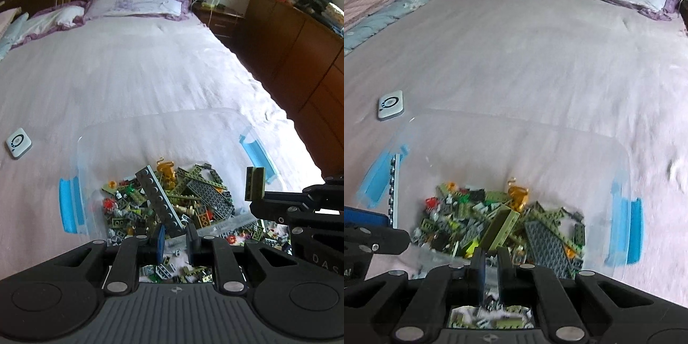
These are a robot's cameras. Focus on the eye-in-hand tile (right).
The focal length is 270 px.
**Question:** How far into the scene is the olive green brick @ (x=499, y=228), counting from the camera?
**Answer:** Approx. 15.4 centimetres.

**Question:** How far would I have to move to get from the point at (x=604, y=324) to the point at (x=519, y=20) in a straight line?
**Answer:** Approx. 103.5 centimetres.

**Question:** I'd like the distance from the camera to the point at (x=565, y=318).
**Answer:** Approx. 6.2 centimetres.

**Question:** how about the point at (x=491, y=240), is it farther than 32 centimetres from the camera
**Answer:** No.

